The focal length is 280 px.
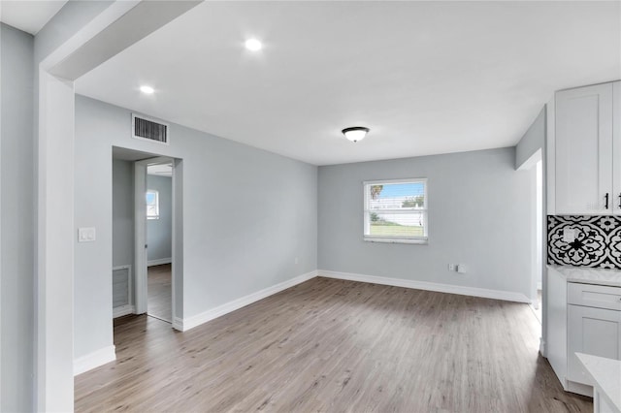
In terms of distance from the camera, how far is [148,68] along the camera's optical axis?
213 cm

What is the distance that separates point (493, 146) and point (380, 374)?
401 centimetres

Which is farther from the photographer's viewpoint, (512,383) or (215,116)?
(215,116)

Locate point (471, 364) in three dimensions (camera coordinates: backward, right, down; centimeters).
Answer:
(-275, 156, 154)

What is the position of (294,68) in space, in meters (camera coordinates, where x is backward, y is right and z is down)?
(-2.12, -0.12, -1.04)

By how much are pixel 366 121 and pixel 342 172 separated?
9.38 feet

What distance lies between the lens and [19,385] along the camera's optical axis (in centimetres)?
164

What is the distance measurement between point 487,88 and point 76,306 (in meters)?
4.19

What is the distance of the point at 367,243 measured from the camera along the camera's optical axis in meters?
5.89

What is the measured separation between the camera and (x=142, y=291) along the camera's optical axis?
13.7ft

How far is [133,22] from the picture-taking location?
3.93ft

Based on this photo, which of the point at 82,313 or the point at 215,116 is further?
the point at 215,116

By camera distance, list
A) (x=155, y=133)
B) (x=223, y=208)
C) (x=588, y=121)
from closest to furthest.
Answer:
(x=588, y=121) < (x=155, y=133) < (x=223, y=208)

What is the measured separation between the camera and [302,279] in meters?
5.89

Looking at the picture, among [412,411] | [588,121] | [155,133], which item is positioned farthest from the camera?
[155,133]

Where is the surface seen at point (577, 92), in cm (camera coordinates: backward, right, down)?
(-249, 236, -101)

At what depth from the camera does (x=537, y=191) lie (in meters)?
4.57

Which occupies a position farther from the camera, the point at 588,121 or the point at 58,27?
the point at 588,121

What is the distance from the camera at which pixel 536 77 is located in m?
2.27

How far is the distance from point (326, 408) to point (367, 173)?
453cm

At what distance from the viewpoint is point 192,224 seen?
3617 millimetres

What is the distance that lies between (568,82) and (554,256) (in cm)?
163

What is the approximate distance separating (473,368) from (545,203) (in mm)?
1751
